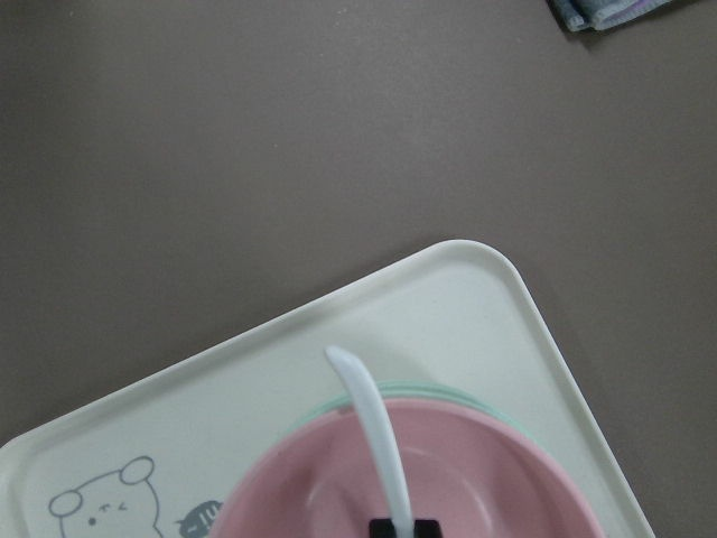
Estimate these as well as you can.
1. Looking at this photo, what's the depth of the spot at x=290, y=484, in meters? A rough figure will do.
0.23
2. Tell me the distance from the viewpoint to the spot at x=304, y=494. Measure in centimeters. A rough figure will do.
23
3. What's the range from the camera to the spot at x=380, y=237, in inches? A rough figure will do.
11
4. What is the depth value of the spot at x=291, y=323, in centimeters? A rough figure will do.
28
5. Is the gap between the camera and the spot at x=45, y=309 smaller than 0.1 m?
No.
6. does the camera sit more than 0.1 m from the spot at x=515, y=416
Yes.
